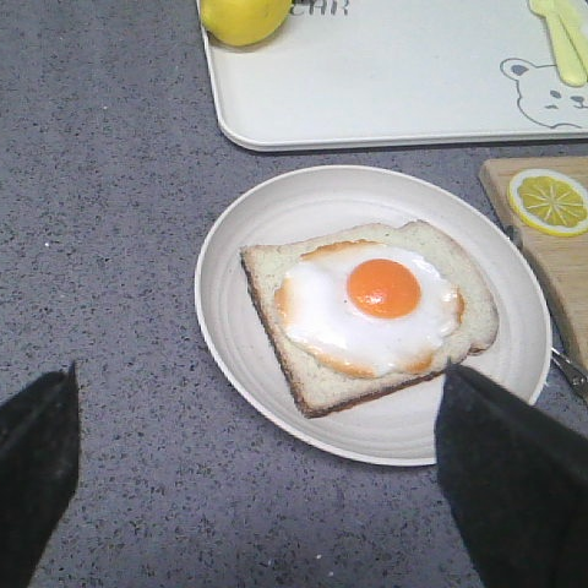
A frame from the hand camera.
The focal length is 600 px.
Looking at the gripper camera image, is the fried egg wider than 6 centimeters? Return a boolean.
true
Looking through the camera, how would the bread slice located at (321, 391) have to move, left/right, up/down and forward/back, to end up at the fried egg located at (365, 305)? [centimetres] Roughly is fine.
right: 3, up: 4, forward: 2
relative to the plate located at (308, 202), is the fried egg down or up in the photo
down
